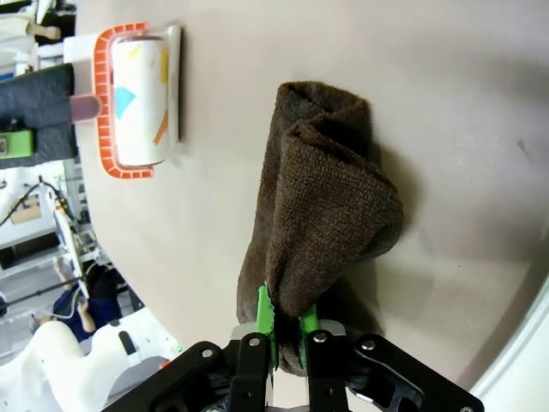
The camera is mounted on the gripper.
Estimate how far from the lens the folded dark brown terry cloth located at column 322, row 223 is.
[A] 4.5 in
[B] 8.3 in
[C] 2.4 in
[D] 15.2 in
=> [A] 4.5 in
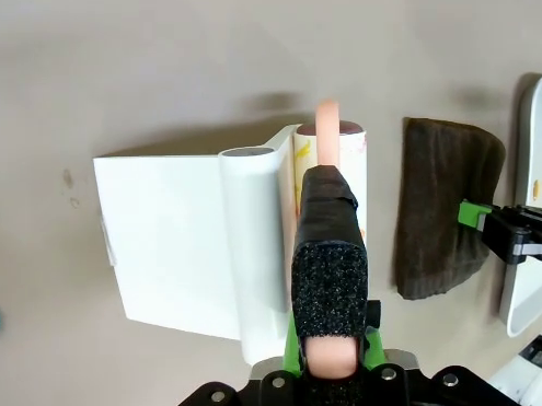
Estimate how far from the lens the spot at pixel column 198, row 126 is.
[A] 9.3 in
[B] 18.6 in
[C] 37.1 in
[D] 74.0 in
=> [A] 9.3 in
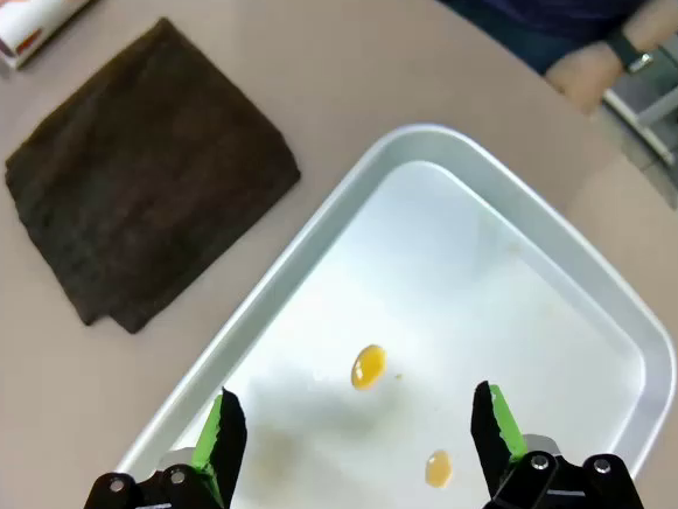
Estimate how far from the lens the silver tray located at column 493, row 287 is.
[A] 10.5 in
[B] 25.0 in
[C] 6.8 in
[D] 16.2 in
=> [A] 10.5 in
